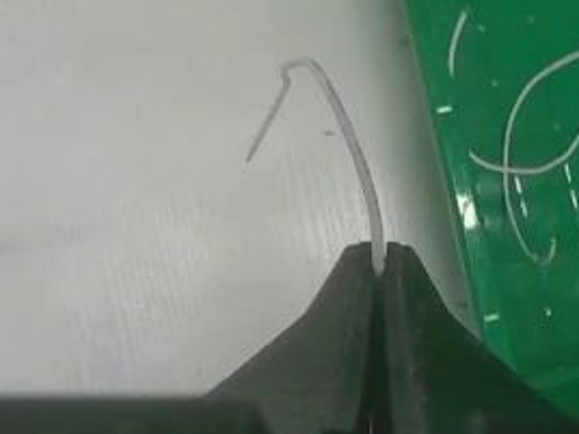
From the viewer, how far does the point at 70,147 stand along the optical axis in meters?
0.388

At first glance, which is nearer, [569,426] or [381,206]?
[569,426]

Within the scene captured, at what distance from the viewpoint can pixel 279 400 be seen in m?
0.080

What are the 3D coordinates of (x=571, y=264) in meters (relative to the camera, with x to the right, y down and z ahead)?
(0.135, 0.023, 0.393)

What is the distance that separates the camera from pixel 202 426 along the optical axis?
0.035 meters

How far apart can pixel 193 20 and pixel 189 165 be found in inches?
2.65

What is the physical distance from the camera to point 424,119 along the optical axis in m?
0.395

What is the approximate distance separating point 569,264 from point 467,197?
0.091m

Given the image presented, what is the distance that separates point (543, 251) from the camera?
1.287 ft

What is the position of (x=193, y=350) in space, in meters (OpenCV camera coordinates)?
(-0.042, 0.059, 0.387)

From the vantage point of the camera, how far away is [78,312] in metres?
0.386

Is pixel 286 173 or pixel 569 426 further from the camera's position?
pixel 286 173

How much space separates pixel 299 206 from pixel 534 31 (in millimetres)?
143

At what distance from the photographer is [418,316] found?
4.08 inches

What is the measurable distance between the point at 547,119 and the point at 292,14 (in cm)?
13.2

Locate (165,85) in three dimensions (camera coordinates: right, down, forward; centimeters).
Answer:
(-5.6, -6.1, 39.1)

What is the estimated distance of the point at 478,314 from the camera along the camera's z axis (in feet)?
1.092

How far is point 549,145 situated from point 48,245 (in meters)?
0.235

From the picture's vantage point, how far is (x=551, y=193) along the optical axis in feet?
1.292

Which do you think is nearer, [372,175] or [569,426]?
[569,426]

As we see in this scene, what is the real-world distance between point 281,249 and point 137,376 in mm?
84
